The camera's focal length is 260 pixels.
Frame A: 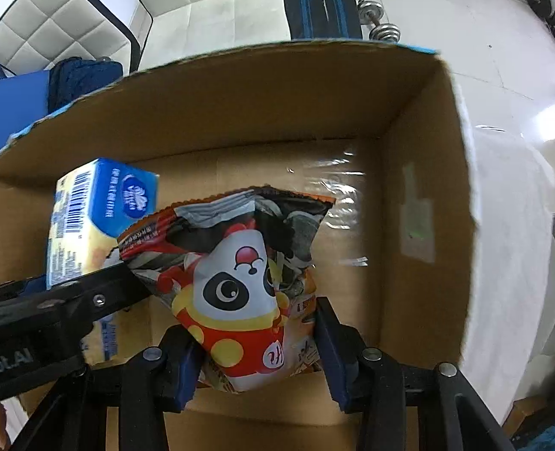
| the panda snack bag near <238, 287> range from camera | 72 mm |
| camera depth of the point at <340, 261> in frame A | 171 mm |
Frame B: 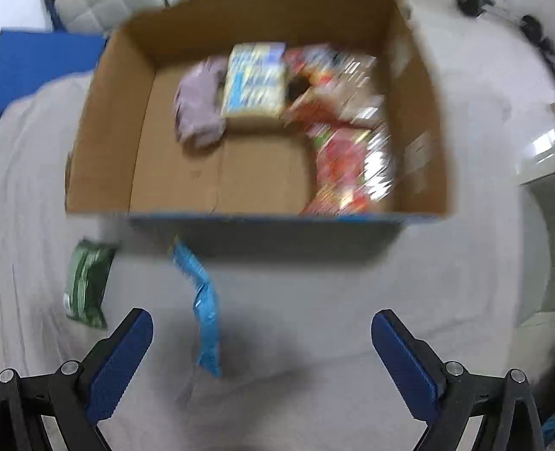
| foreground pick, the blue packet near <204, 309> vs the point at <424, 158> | the point at <424, 158> |
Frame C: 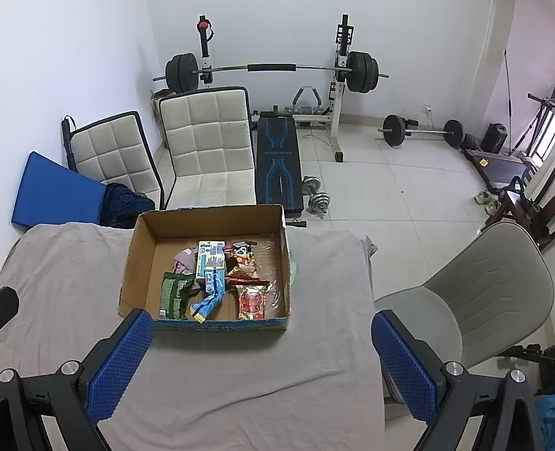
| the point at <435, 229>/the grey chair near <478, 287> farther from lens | the point at <435, 229> |
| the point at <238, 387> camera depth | 421 mm |
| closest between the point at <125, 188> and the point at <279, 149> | the point at <125, 188> |
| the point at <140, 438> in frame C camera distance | 330 mm |
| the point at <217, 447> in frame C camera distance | 343 mm |
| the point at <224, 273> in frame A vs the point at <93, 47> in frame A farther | the point at <93, 47> in frame A |
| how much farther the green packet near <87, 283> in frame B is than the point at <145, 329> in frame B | 156 mm |
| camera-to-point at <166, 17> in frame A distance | 503 mm |
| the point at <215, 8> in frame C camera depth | 1385 mm |
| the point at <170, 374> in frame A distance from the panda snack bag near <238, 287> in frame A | 35 mm |
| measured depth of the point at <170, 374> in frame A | 66 mm |
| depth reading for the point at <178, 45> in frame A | 498 mm |
